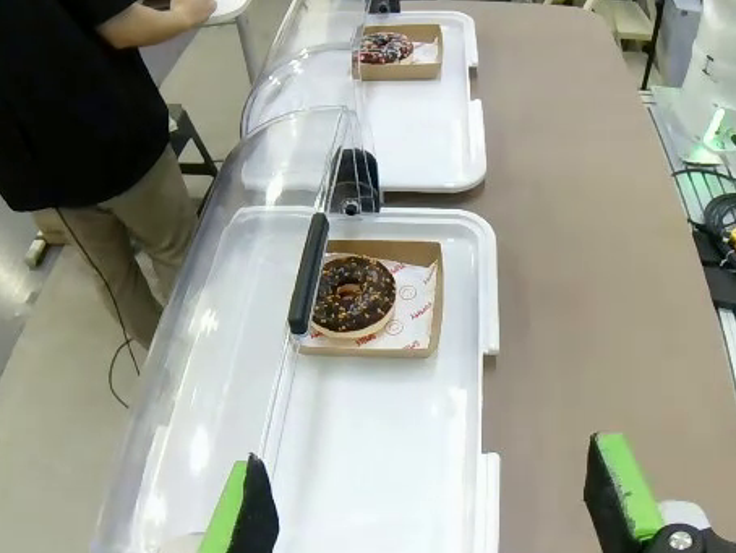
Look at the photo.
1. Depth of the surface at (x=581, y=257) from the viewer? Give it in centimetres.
approximately 61.8 centimetres
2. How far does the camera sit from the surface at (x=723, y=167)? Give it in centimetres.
approximately 89.0 centimetres
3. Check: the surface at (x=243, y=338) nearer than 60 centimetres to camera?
yes
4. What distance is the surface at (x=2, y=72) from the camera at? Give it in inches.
approximately 25.2 inches
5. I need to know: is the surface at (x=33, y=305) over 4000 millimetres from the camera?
no
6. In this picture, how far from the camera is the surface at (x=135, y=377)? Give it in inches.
approximately 63.1 inches
